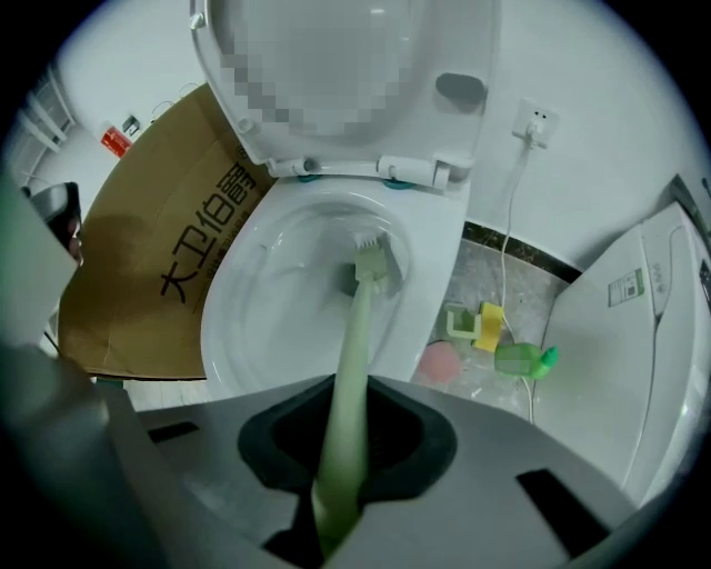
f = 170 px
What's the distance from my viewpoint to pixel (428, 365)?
44.1 centimeters

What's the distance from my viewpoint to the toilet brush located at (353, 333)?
11.5 centimeters

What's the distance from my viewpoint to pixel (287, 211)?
27.8 centimeters

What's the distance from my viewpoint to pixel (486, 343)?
40.6 centimeters

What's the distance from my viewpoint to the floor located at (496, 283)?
46.9 centimeters

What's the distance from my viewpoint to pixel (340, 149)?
18.8 centimeters

